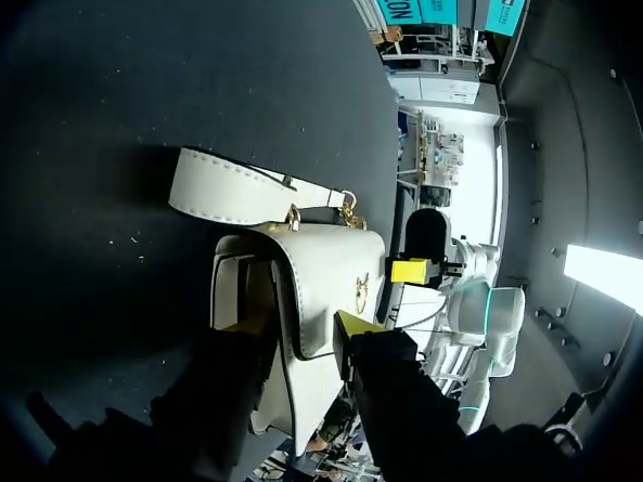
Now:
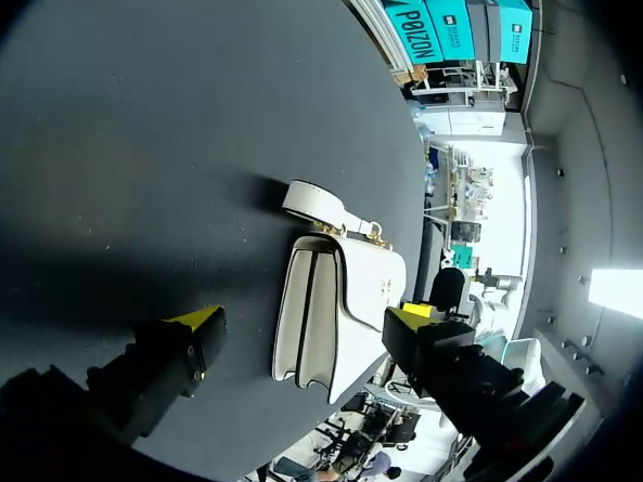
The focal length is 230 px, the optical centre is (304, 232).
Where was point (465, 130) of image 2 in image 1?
[436, 97]
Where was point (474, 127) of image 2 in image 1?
[446, 94]
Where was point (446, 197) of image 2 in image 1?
[414, 161]
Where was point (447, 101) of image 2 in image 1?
[419, 67]
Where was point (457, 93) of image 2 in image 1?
[429, 60]
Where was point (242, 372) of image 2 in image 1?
hidden
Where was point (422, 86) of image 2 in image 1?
[393, 51]
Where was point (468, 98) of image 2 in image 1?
[442, 65]
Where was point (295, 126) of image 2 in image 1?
[226, 60]
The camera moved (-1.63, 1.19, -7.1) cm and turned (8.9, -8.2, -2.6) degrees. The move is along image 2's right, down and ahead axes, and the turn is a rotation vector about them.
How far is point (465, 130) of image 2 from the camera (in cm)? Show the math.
Match in image 1: (436, 97)
Lens distortion: too large to triangulate
Depth by eye ≈ 331.9 cm
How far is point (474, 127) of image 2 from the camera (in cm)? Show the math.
Match in image 1: (446, 94)
Lens distortion: too large to triangulate
Depth by eye ≈ 311.3 cm
